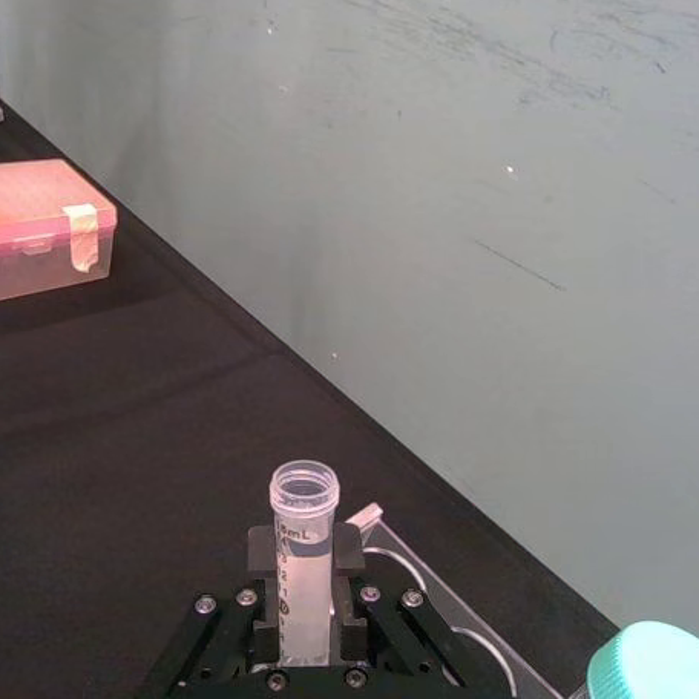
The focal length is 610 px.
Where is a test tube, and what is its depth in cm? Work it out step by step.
Pixel: (304, 491)
Edges: (278, 563), (331, 563)
Apparent size = 331 - 278 = 53 px
Real size ≈ 1.3 cm
Depth = focal length · real size / apparent size = 610 · 1.3 / 53 = 15.0 cm
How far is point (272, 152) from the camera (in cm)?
86.2
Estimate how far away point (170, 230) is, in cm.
110.6
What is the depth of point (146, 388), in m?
0.352
